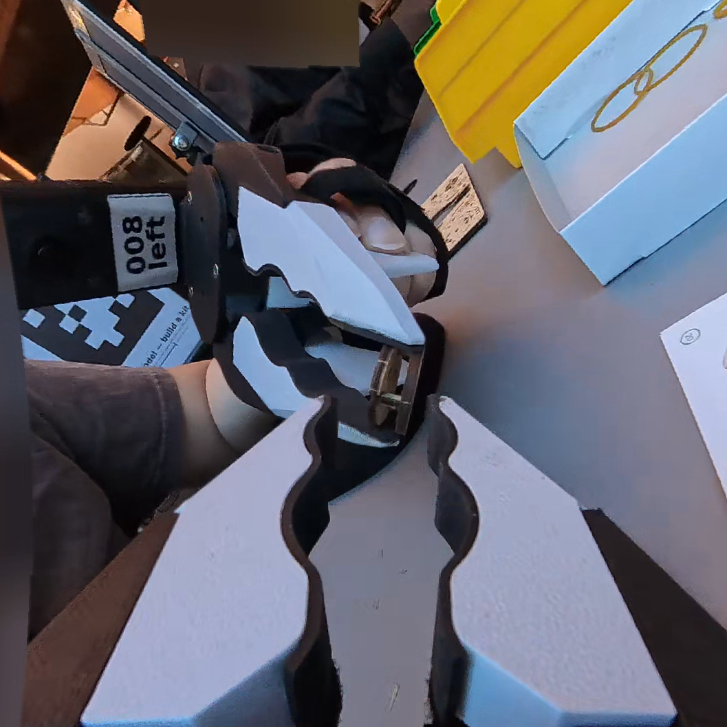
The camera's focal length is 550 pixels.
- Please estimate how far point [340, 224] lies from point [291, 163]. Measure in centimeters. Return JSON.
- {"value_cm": 75.7}
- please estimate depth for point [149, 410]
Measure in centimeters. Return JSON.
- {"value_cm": 43.9}
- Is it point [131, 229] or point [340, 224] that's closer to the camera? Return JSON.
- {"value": "point [340, 224]"}
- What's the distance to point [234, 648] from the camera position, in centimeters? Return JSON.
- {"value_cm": 6.7}
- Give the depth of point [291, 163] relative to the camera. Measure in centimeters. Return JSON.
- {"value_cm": 88.7}
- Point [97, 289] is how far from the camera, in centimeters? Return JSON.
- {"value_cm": 24.4}
